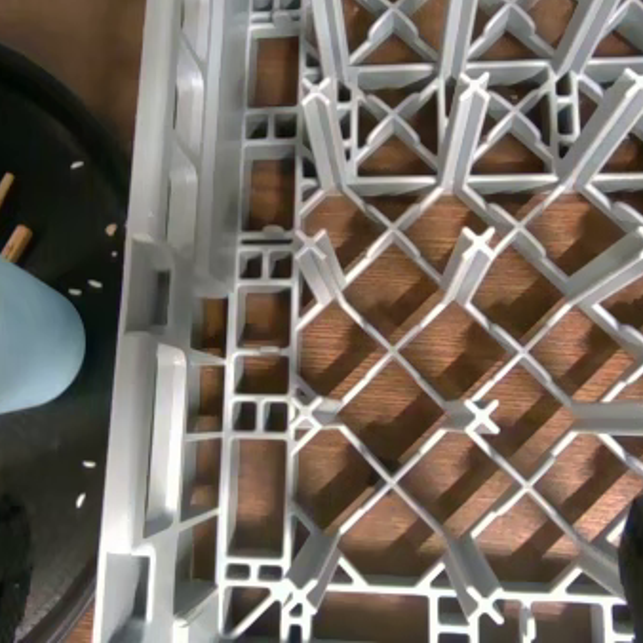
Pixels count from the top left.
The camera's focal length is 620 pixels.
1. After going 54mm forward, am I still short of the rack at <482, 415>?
Yes
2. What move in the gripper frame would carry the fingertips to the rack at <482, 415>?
Right: 6cm, then down: 7cm, then forward: 13cm
